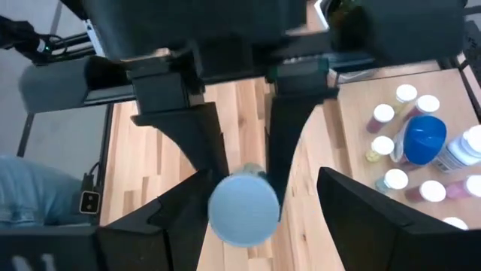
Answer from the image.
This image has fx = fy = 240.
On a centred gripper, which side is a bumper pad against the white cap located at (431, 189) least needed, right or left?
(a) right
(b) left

b

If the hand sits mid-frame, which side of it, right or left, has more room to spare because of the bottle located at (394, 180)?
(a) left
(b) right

a

